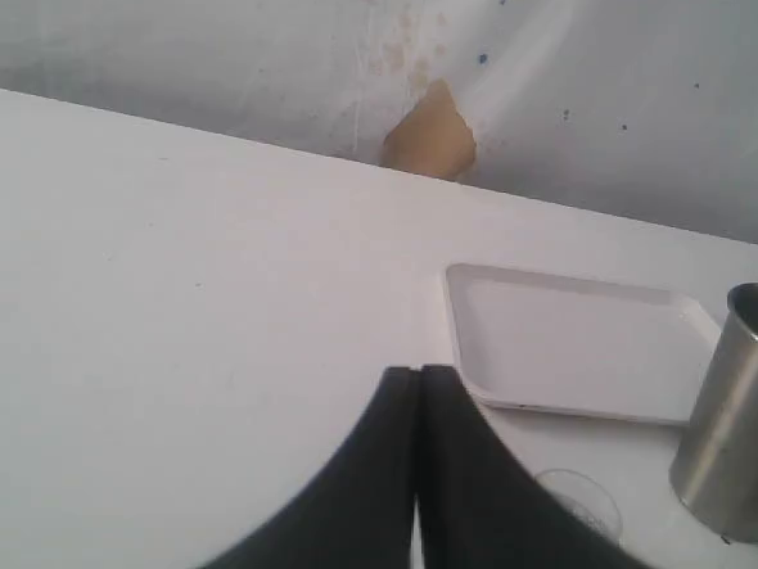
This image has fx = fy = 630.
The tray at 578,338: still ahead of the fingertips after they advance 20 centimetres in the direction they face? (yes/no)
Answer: yes
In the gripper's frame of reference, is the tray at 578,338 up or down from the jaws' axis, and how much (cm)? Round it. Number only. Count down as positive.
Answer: 18
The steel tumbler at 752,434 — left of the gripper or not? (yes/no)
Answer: no
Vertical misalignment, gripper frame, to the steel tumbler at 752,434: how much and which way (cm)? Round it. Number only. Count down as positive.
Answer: 14
